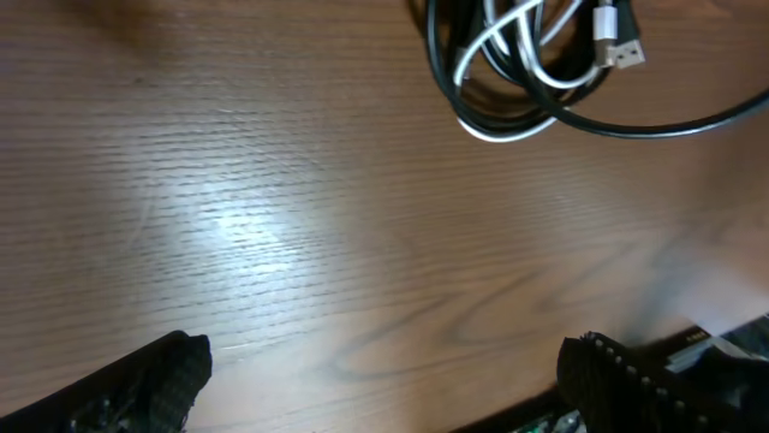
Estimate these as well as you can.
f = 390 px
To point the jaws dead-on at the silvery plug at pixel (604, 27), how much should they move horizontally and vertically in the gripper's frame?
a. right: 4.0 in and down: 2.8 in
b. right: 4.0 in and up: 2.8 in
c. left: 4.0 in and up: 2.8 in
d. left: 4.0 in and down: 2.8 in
b
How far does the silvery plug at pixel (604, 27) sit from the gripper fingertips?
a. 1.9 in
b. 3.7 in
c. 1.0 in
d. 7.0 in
d
